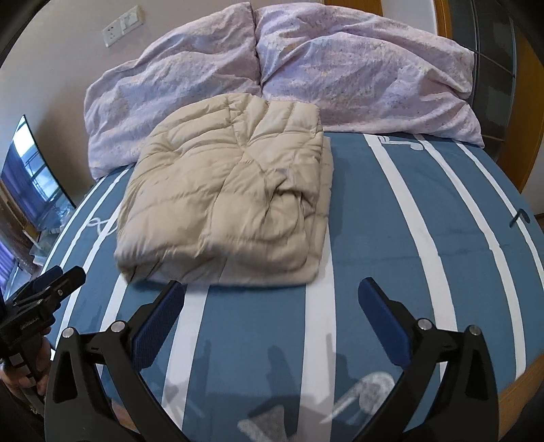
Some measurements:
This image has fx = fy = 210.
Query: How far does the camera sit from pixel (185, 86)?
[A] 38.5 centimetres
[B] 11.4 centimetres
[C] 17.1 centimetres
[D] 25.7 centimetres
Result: A
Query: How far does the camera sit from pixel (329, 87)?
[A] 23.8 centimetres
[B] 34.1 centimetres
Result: B
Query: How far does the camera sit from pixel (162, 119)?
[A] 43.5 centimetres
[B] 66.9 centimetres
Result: A
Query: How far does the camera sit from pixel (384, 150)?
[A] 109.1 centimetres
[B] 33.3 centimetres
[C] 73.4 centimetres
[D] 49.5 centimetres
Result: B
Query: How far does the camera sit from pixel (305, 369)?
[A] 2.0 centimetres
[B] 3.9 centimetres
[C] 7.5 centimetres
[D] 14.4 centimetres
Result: D
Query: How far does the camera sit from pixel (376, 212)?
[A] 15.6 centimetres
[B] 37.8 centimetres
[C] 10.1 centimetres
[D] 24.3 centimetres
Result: D
